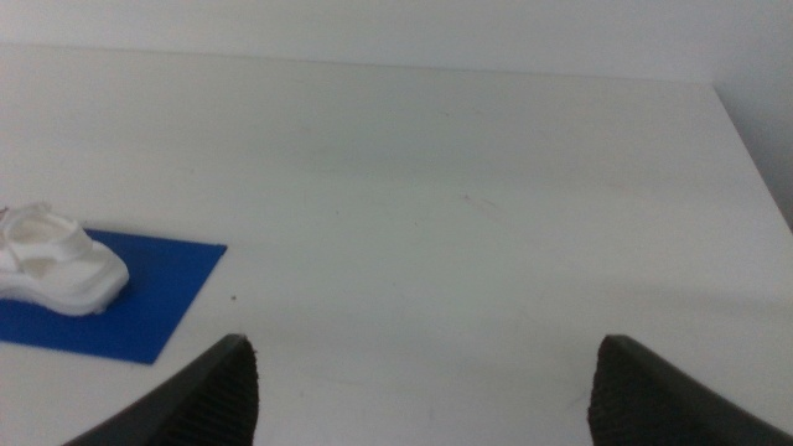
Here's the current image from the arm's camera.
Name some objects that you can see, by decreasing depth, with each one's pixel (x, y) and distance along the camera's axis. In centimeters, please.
blue mat: [166, 275]; 37.1 cm
white shoe: [47, 260]; 33.3 cm

